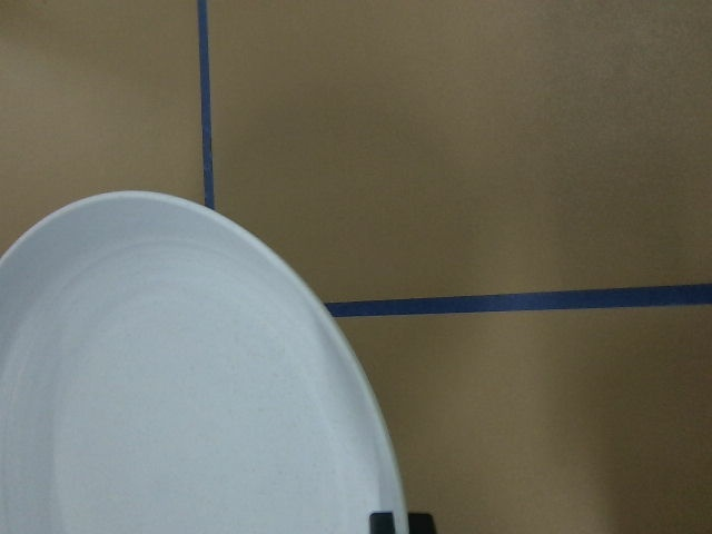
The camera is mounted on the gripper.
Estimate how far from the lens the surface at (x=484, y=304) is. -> It's roughly 30 centimetres from the lens.
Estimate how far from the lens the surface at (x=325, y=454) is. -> It's roughly 17 centimetres from the lens.
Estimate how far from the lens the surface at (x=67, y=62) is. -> It's roughly 49 centimetres from the lens.
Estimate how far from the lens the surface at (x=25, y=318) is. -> It's roughly 21 centimetres from the lens.
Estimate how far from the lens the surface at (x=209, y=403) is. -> It's roughly 19 centimetres from the lens.
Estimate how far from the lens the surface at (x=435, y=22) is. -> It's roughly 32 centimetres from the lens.
